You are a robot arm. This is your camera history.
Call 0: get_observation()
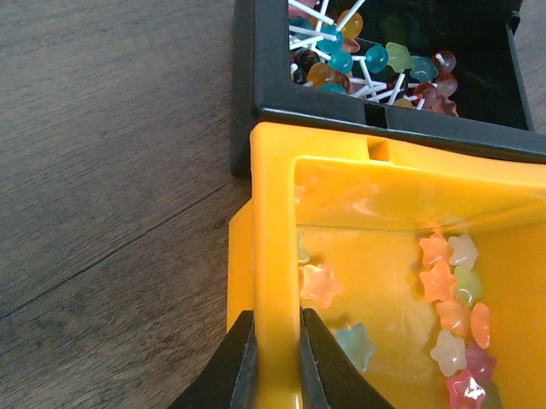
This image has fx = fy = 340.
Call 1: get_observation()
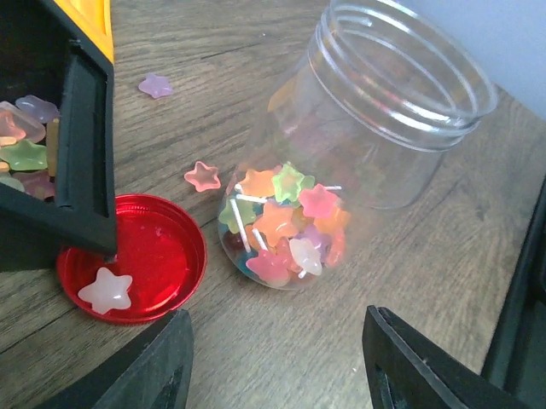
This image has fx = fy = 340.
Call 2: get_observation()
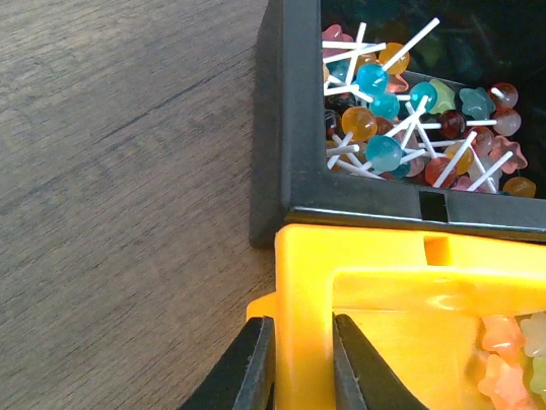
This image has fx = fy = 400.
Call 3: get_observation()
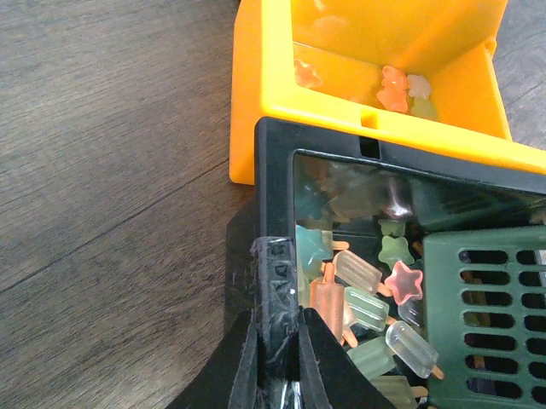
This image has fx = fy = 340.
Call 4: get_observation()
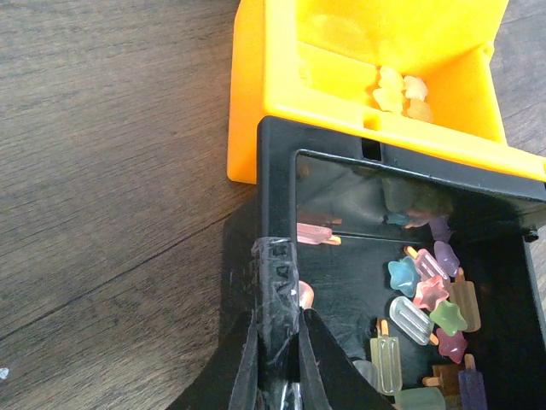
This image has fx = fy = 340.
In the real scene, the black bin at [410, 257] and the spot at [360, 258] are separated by 3cm, point to point.
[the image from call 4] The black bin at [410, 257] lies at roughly 19cm from the camera.
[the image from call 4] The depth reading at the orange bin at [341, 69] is 21cm.
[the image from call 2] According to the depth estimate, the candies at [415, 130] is 18cm from the camera.
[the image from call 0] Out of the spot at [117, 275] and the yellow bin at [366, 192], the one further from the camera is the spot at [117, 275].
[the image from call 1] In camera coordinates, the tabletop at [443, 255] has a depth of 25cm.
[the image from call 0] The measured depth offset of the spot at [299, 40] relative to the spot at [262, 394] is 10cm.
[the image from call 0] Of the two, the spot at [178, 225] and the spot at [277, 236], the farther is the spot at [178, 225].
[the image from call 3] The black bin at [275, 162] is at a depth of 9cm.
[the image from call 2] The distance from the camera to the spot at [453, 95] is 19cm.
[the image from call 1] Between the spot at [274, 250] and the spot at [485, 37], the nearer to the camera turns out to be the spot at [274, 250].
